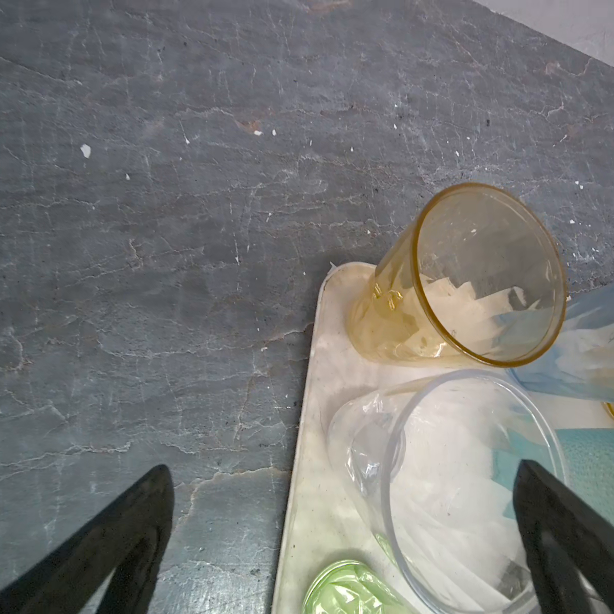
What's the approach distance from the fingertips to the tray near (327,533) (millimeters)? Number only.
80
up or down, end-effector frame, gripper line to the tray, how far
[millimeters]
158 down
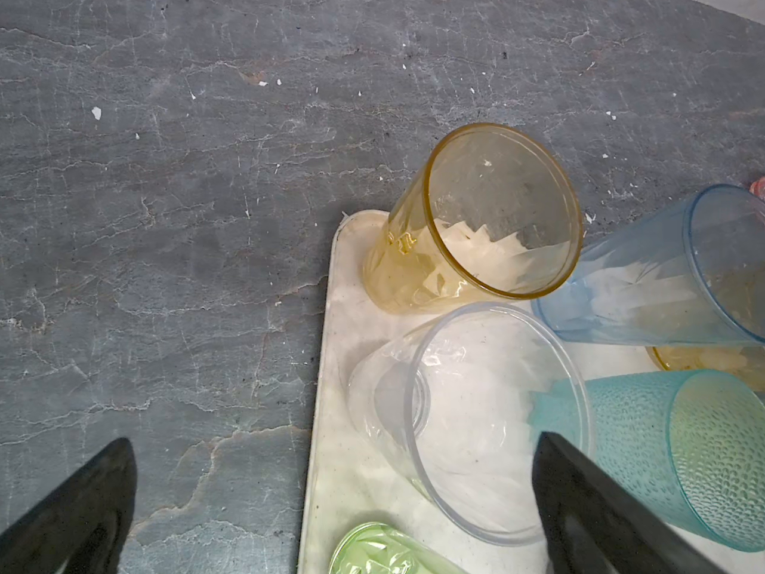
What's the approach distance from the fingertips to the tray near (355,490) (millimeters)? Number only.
105
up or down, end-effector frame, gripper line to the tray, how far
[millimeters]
173 down
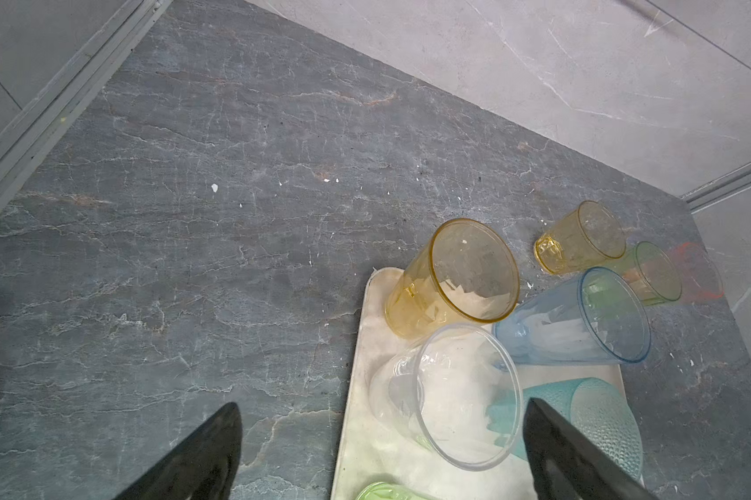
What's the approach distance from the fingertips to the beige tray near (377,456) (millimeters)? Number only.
112
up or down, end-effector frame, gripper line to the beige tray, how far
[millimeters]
205 down
